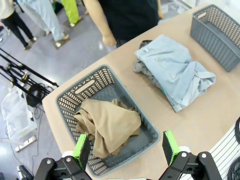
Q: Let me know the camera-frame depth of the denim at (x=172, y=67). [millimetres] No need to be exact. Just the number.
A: 437
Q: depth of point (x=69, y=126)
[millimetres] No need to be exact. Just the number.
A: 404
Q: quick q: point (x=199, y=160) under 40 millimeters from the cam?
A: nope
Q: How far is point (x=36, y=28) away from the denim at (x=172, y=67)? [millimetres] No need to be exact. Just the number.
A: 3096
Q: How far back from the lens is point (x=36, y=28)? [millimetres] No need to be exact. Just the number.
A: 2391
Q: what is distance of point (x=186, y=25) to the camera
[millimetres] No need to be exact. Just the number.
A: 604
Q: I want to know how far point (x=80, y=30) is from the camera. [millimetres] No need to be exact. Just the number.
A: 1989
